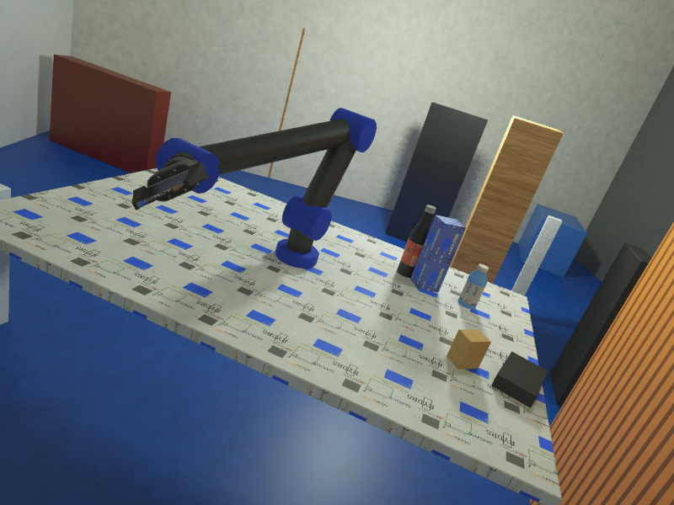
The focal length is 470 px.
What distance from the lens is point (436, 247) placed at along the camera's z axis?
1366 millimetres

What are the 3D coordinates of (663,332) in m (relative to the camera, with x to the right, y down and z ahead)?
(0.863, 0.213, 1.248)

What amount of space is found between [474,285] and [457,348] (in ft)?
1.096

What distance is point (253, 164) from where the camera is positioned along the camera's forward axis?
3.713 feet

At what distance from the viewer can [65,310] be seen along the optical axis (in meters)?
1.875

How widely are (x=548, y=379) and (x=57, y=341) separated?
2.281 meters

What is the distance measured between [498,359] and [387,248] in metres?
0.606

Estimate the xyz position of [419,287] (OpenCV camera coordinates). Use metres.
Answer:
(0.249, 0.105, 1.417)

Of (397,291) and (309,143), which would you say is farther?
(397,291)

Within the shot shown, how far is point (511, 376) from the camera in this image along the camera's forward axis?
1054 mm

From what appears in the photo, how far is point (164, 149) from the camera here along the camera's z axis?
3.392 ft

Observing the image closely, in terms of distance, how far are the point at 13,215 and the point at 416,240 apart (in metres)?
1.064

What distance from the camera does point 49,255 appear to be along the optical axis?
1.024 m

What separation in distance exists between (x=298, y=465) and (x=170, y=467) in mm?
393

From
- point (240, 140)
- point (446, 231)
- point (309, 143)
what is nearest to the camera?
point (240, 140)

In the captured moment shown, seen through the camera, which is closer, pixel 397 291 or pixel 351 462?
pixel 397 291

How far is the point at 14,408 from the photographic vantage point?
1409 millimetres

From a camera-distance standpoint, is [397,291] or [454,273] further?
[454,273]

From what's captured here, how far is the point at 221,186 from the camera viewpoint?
1.758 meters

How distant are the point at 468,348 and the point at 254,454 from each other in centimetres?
83.6

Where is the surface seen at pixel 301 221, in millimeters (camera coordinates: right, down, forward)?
(-97, -83, 1277)

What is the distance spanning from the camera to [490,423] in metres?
0.933

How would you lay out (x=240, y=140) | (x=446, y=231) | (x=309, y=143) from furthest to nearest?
(x=446, y=231)
(x=309, y=143)
(x=240, y=140)
